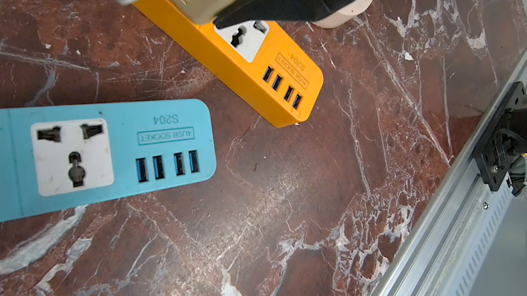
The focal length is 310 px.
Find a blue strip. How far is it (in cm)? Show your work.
Position in the image: (20, 158)
Endpoints: (17, 108), (27, 217)
Span in the image = sqrt((27 - 17)**2 + (217 - 108)**2) = 109 px
Actual span ~ 4.9 cm
Depth = focal length * actual span / span in the image = 310 * 4.9 / 109 = 13.9 cm
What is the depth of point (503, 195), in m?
0.463
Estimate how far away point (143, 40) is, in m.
0.208
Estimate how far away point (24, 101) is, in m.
0.172
